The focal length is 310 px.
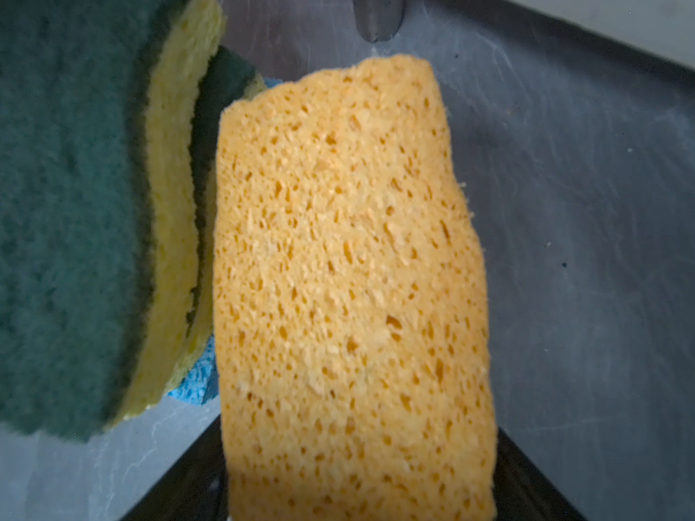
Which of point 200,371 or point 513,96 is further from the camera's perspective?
point 513,96

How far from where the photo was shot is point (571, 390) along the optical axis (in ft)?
0.398

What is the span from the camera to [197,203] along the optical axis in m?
0.098

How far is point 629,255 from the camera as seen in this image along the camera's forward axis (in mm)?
123

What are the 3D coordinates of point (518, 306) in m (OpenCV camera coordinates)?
(0.072, 0.018, 0.128)

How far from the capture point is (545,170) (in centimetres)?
13.2

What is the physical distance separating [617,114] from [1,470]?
0.324 m

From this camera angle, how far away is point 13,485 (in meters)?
0.154

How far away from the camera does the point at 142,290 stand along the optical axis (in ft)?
0.233

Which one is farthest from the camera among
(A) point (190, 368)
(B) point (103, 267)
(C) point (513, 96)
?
(C) point (513, 96)

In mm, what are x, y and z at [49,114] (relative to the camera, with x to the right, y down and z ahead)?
(-71, -33, 75)

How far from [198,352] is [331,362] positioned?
0.063m

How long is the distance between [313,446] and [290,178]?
0.060 meters

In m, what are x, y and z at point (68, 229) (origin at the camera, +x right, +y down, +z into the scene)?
(-0.062, -0.007, 0.070)

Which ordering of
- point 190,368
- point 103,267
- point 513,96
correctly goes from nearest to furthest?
point 103,267 → point 190,368 → point 513,96

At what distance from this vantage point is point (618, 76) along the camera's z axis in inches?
5.19

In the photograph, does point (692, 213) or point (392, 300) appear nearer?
point (392, 300)

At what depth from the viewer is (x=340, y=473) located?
7.0cm

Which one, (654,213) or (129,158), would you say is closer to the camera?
(129,158)

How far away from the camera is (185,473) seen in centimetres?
7.0

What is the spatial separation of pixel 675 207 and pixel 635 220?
0.054 ft

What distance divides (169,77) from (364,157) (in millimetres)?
57
